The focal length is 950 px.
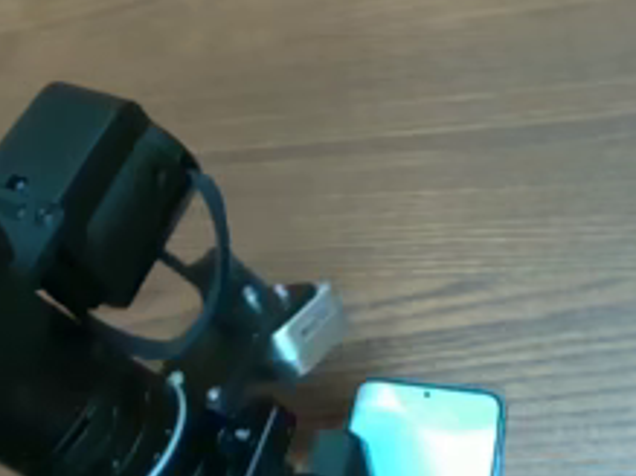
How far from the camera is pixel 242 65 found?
61.2 cm

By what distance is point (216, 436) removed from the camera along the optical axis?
0.361 meters

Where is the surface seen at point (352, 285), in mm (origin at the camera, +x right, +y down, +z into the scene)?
(19, 26, 513)

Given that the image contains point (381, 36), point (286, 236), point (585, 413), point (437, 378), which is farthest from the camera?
point (381, 36)

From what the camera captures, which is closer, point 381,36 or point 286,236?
point 286,236

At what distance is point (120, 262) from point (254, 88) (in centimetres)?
29.3

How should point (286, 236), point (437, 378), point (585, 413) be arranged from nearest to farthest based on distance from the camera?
point (585, 413) < point (437, 378) < point (286, 236)

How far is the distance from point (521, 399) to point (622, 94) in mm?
184

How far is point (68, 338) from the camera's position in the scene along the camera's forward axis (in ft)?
1.038

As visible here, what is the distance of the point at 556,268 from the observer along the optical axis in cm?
48.5

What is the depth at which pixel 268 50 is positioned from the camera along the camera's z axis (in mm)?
611

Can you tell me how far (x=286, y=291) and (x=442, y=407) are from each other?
10.7 cm

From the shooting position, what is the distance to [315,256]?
0.529m

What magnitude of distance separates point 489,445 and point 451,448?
0.018 m

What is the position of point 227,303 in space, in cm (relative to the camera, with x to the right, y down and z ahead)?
(-3.7, 2.7, 39.5)

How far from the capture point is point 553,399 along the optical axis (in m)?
0.455

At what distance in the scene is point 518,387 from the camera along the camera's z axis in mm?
462

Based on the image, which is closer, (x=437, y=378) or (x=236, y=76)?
(x=437, y=378)

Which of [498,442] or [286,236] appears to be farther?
[286,236]

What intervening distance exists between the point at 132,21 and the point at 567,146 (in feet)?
1.049

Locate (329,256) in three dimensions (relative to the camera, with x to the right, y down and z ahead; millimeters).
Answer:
(7, 10, 526)

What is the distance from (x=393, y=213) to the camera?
0.528m

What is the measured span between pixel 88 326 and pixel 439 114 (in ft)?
0.928
